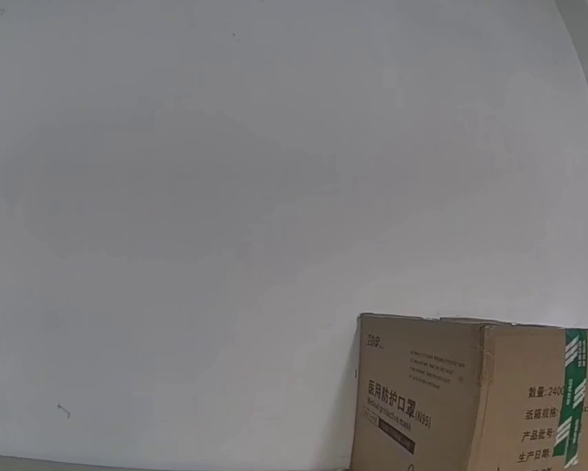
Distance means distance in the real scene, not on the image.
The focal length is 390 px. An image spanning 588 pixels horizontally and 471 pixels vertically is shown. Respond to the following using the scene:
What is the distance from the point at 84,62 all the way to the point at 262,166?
729 mm

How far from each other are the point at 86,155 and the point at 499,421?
1.286m

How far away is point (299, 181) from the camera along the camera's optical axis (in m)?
1.244

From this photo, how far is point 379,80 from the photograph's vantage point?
54.25 inches

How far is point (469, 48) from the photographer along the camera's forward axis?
151.2cm

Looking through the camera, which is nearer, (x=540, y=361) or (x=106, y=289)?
(x=540, y=361)

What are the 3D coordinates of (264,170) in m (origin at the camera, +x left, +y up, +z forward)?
(0.085, 0.205, 1.228)

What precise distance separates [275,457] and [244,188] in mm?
840

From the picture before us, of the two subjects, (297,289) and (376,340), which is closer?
(376,340)

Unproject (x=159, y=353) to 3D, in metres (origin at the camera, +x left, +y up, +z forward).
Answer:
(0.393, -0.342, 1.060)

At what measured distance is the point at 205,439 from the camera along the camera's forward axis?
104.1 centimetres

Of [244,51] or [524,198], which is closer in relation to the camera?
[244,51]

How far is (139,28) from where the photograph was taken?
1241 mm

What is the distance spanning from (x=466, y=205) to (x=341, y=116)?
21.00 inches

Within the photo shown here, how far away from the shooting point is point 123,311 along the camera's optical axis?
41.74 inches

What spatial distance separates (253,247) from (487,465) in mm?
849

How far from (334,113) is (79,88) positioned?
856mm

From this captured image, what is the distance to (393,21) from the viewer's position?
1452 mm

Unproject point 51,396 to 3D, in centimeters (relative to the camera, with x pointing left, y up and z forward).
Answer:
(73.6, -47.3, 95.7)

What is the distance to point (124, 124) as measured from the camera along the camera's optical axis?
1.164 metres

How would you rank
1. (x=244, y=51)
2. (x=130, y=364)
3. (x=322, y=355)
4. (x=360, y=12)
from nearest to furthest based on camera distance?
(x=130, y=364), (x=322, y=355), (x=244, y=51), (x=360, y=12)

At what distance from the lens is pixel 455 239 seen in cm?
133.1

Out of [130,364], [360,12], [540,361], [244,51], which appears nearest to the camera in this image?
[540,361]
